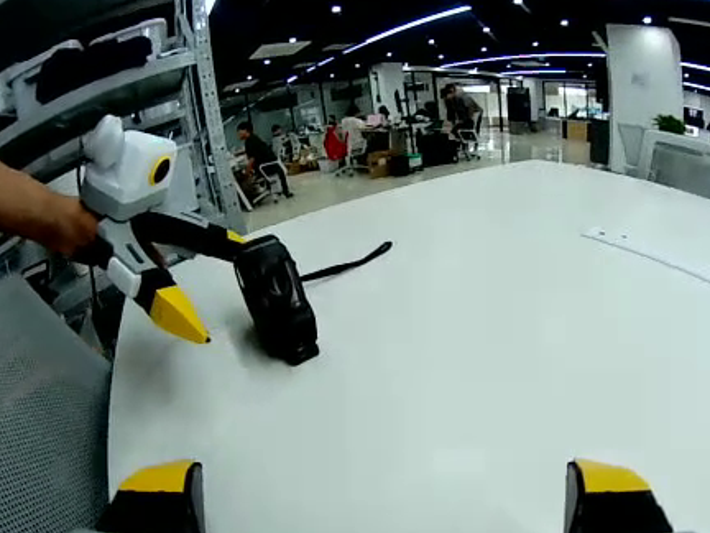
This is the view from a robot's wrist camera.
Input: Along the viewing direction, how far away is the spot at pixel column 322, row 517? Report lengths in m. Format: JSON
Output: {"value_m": 0.142}
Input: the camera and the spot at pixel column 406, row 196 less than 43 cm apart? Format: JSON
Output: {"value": false}
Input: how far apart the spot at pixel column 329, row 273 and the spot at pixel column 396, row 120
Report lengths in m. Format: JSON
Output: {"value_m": 5.565}
